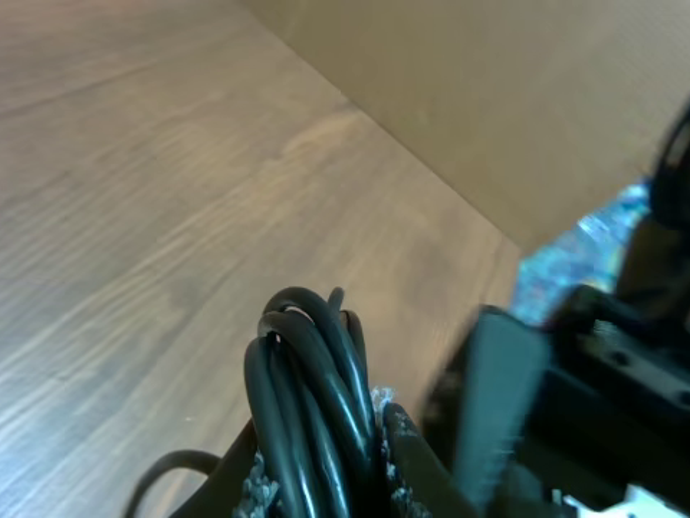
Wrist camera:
Quick one: depth of the tabletop at pixel (55, 171)? A rough figure will do. Say it as you would aloud. Answer: Forty-seven centimetres.
Which has the larger distance to the camera, point (488, 135) or point (30, 91)? Answer: Point (488, 135).
Not the pixel distance, the real one: how far is the tabletop at pixel (55, 171) from point (203, 330)? A rough figure will do. Say it as you would aloud. Answer: Twenty-two centimetres.
dist point (209, 399) to point (492, 402)? A rough figure will do. Say it as you would aloud. Answer: Thirty-six centimetres.
What's the distance from my viewpoint to point (203, 330)? A rough figure will do. Say it as you would aloud. Answer: Forty-six centimetres.
